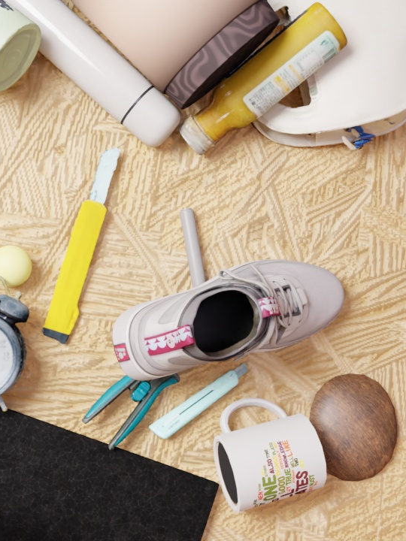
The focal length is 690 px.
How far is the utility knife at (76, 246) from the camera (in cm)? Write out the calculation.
Edges: (111, 148), (55, 340)
Physical size across the view ≈ 20.1 cm
Size in the image = √((111 − 55)² + (340 − 148)²) = 200 px
Depth = focal length × physical size ÷ size in the image = 690 × 20.1 ÷ 200 = 69.3 cm
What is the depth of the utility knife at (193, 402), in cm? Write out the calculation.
Edges: (154, 434), (247, 370)
Physical size across the view ≈ 11.4 cm
Size in the image = √((247 − 154)² + (434 − 370)²) = 113 px
Depth = focal length × physical size ÷ size in the image = 690 × 11.4 ÷ 113 = 69.6 cm
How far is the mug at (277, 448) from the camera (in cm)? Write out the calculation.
Edges: (249, 398), (249, 509)
Physical size across the view ≈ 11.1 cm
Size in the image = 509 − 398 = 111 px
Depth = focal length × physical size ÷ size in the image = 690 × 11.1 ÷ 111 = 69.0 cm
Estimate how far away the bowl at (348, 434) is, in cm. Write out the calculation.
Edges: (353, 373), (353, 481)
Physical size across the view ≈ 11.4 cm
Size in the image = 481 − 373 = 108 px
Depth = focal length × physical size ÷ size in the image = 690 × 11.4 ÷ 108 = 72.8 cm
